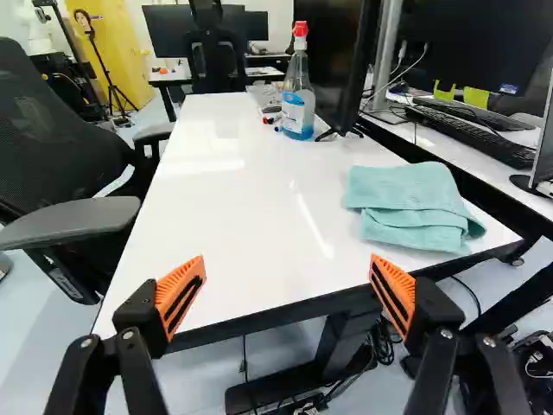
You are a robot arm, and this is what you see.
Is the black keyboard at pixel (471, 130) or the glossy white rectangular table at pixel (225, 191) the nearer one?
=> the glossy white rectangular table
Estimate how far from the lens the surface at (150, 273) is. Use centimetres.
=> 24.9 cm
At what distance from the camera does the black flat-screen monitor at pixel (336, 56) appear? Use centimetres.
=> 49.4 cm
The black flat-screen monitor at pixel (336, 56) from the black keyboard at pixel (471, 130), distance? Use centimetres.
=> 45.0 cm
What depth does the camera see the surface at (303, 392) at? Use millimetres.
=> 733 mm
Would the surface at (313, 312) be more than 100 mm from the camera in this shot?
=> yes
